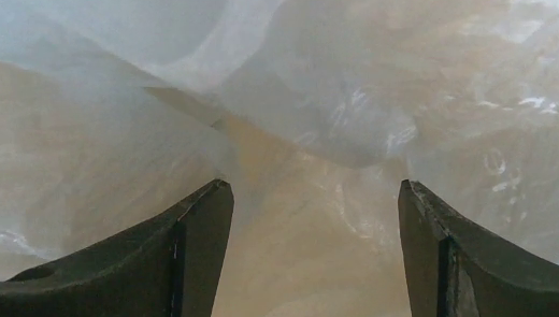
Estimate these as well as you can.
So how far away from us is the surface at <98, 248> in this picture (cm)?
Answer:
9.6 cm
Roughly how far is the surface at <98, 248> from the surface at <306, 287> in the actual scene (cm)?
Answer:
10.1 cm
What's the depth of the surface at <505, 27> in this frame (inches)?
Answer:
6.4 in
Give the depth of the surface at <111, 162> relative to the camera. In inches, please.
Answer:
7.0 in
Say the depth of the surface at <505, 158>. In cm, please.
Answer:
16.6 cm
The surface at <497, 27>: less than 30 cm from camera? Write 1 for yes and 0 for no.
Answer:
1
